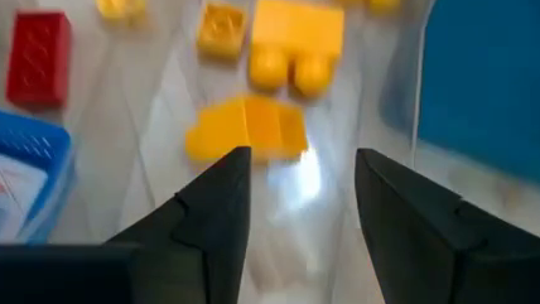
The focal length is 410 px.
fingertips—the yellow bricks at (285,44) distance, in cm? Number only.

18

